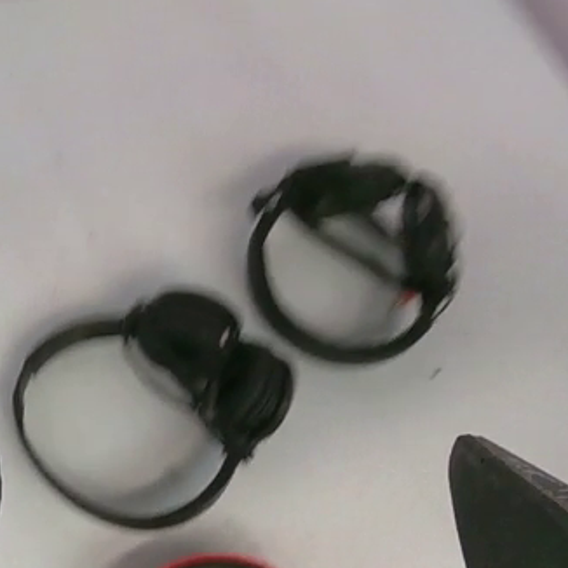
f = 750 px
To fit around the black headphones at (333,187), the fingers should spread 164 mm.
Measured from the camera, the black headphones at (333,187) is 584 mm away.
